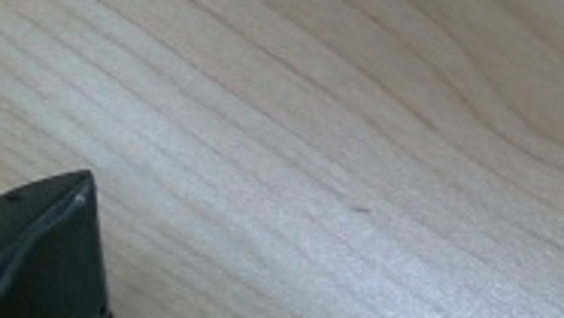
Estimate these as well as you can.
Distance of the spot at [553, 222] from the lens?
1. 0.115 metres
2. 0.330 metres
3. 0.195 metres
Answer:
1
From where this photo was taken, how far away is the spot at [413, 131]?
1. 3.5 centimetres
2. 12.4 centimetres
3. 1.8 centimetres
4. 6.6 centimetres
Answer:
2
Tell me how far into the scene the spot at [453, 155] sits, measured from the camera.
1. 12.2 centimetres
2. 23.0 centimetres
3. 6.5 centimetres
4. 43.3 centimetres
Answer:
1
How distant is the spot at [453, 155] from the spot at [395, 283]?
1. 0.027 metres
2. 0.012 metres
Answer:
1
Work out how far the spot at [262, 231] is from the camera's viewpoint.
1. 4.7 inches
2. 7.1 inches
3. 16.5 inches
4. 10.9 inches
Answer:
1
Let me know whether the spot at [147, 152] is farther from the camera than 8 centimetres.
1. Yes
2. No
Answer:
1
